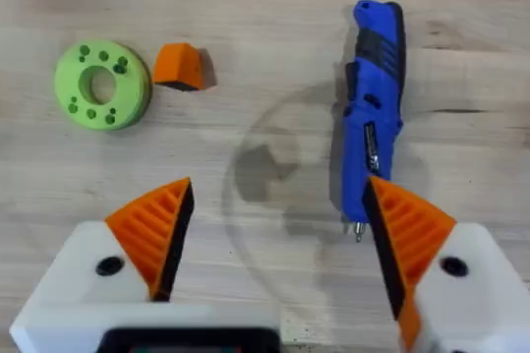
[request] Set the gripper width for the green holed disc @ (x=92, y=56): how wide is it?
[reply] Roughly 0.091 m
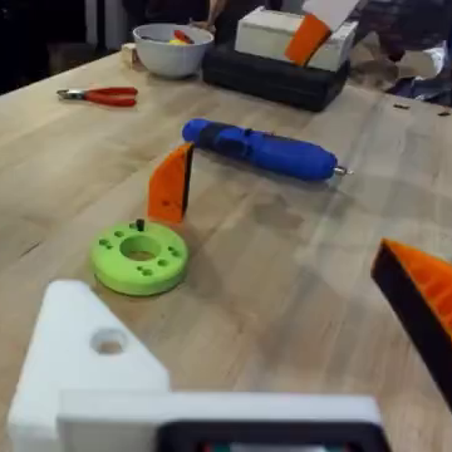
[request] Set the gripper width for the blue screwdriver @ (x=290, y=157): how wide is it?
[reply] Roughly 0.044 m
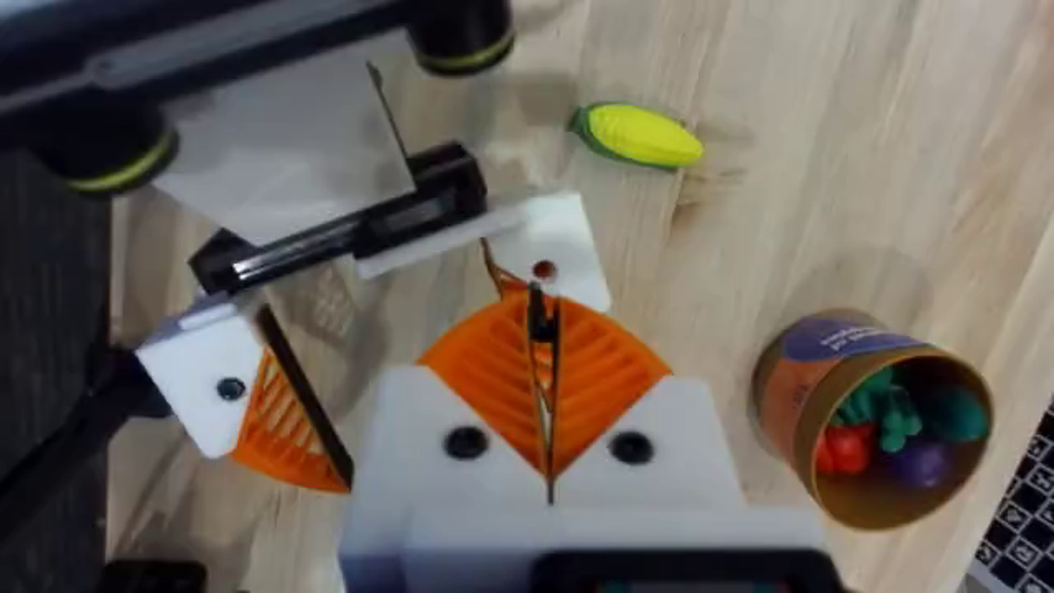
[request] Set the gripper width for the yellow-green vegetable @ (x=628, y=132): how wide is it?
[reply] Roughly 0.034 m
